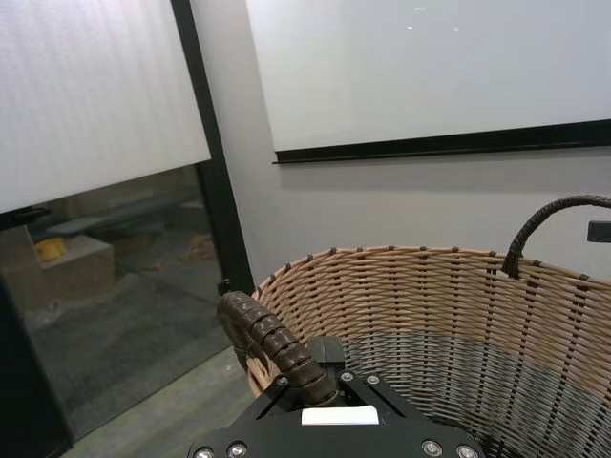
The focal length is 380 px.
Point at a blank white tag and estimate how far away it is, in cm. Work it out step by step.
Pixel: (331, 415)
Endpoints: (301, 417), (377, 414)
Size in pixels = √((377 - 301)² + (417 - 414)²) = 76 px
Real size ≈ 2.3 cm
Depth = focal length · real size / size in pixels = 380 · 2.3 / 76 = 11.5 cm
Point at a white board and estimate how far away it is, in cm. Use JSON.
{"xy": [355, 71], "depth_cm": 132.0}
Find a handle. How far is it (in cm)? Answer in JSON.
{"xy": [258, 334], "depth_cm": 13.6}
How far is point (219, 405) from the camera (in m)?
1.67
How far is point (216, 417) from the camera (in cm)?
160.3
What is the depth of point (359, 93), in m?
1.34
